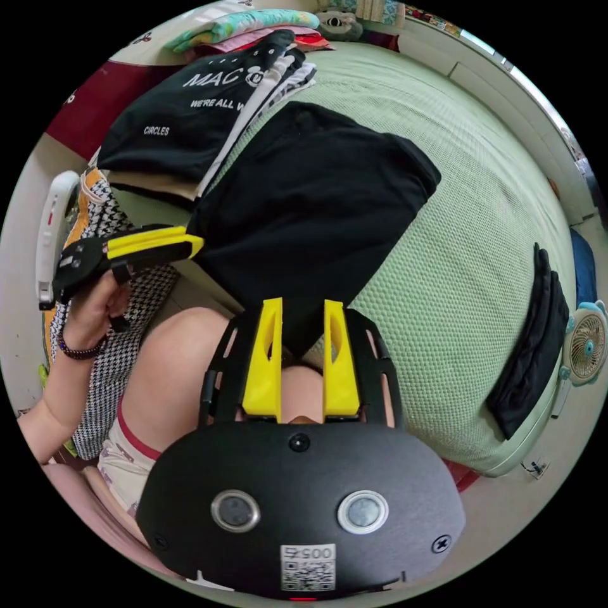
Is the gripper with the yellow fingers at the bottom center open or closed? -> It's open, with a clear gap between the two yellow fingers.
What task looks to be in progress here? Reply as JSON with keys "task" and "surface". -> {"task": "folding clothes", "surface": "bed"}
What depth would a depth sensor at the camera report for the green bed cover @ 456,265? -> Around 0.192 m.
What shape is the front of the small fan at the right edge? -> The fan's front is round.
